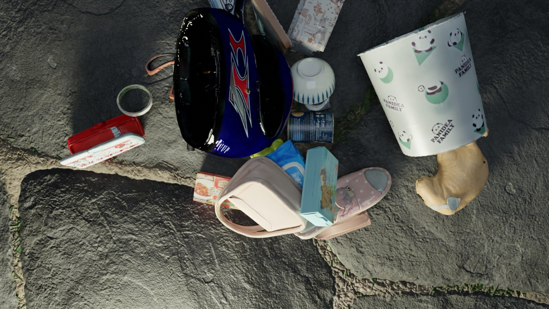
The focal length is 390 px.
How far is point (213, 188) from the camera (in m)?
1.004
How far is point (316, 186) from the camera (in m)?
0.895
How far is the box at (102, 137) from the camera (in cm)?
98.4
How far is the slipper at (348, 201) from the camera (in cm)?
95.4
